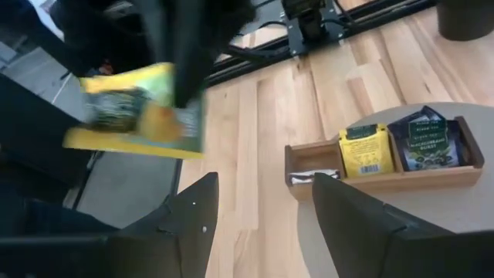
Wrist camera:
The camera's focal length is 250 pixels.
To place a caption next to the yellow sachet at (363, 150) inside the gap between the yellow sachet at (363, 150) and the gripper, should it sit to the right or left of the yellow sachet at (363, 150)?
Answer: left
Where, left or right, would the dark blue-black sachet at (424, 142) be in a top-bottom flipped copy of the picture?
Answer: right
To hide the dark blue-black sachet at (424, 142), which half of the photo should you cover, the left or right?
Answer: right
